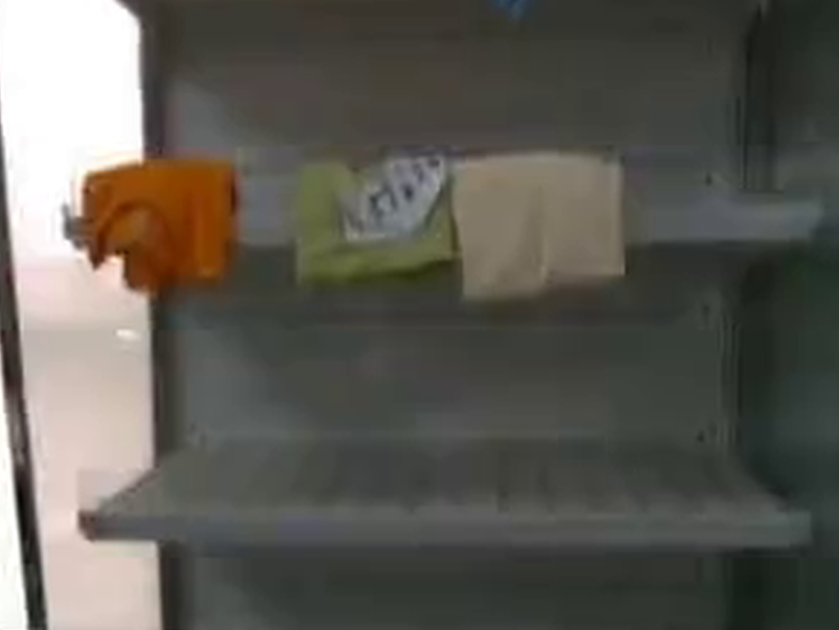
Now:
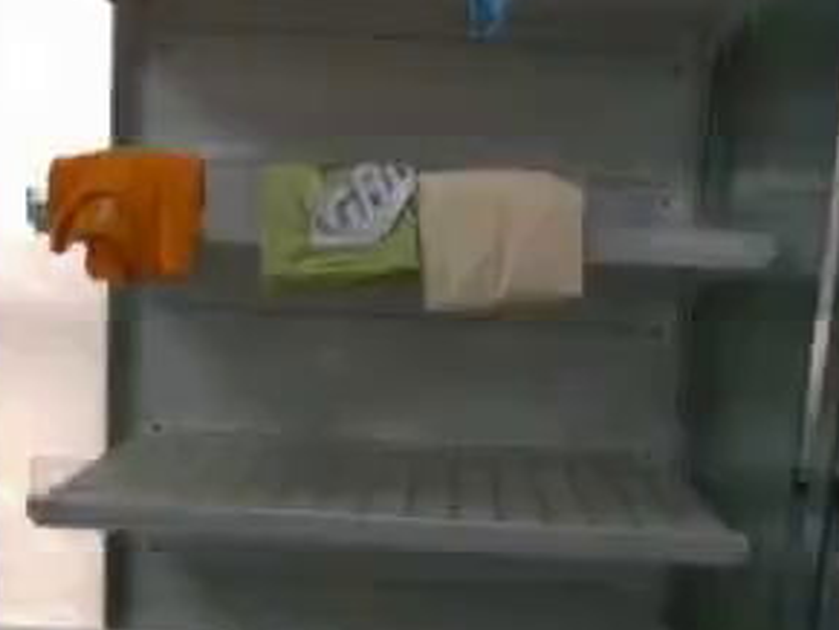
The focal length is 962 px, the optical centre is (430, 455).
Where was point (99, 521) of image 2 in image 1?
[150, 532]
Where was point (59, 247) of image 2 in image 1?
[97, 260]
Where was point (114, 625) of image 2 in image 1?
out of view
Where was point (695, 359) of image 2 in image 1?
[746, 339]
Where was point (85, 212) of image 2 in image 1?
[120, 224]
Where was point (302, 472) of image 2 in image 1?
[349, 474]
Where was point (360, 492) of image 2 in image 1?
[407, 491]
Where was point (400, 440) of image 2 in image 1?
[448, 438]
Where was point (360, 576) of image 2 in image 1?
[413, 577]
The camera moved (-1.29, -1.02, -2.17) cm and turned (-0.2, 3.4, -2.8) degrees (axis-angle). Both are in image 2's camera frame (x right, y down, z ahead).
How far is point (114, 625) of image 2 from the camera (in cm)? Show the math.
Match in image 1: out of view, so can't triangulate
Estimated depth ≈ 160.1 cm
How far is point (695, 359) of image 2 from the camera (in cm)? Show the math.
Match in image 1: (746, 339)
Lens distortion: small
Corrected for the turn = (746, 339) rotated by (0.2, -3.4, 2.8) degrees = (689, 352)
Parallax in y = 352 − 359 = -7 px, too small to triangulate
Estimated depth ≈ 147.9 cm
